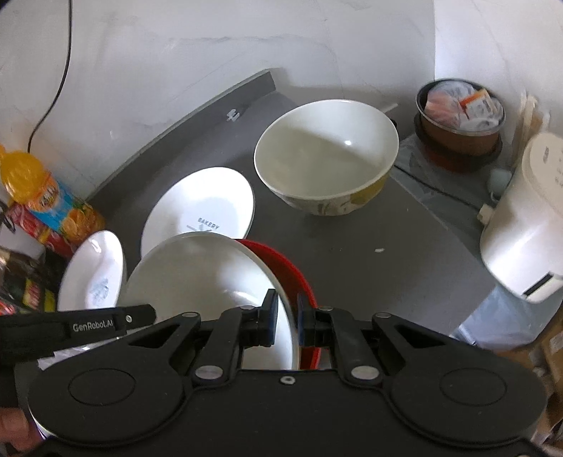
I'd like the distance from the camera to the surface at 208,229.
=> 13.7 inches.
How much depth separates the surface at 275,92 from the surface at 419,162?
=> 3.7 inches.
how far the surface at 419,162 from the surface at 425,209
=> 15.1 inches.
